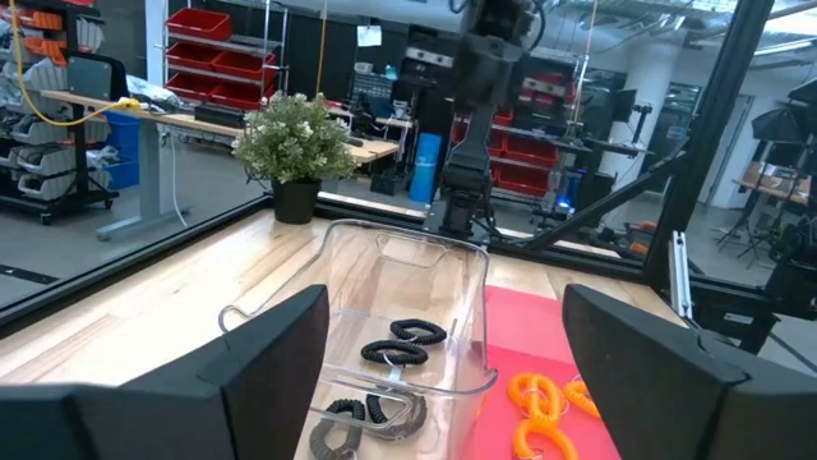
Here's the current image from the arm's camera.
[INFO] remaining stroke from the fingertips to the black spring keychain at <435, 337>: 29.5cm
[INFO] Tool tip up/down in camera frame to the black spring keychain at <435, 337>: down
